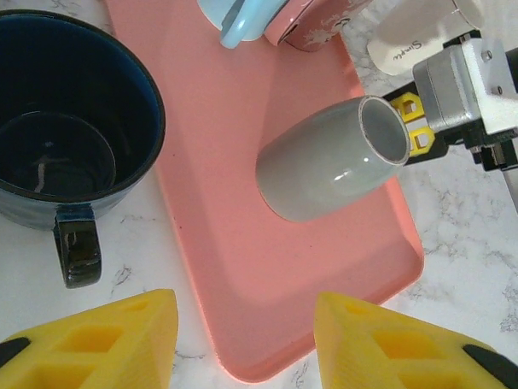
How much lateral travel brings the tool tip in line with the dark mug near x=69, y=117 (millimeters)? No need to be exact. Answer in JSON. Count right as positive.
Answer:
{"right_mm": -116}
Where does the pink mug near x=306, y=23 sit laterally compared with the fingertips (millimeters)? No need to be exact. Answer in JSON. Use signs: + is right.
Answer:
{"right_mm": 56}
Can you confirm the jaws are lined up with the small white mug near x=339, y=154 to within 28 millimetres? Answer in JSON.
Answer:
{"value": false}
Still short of the pink mug near x=306, y=23 after the jaws advance 800 millimetres straight ahead? Answer in JSON.
Answer:
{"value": false}
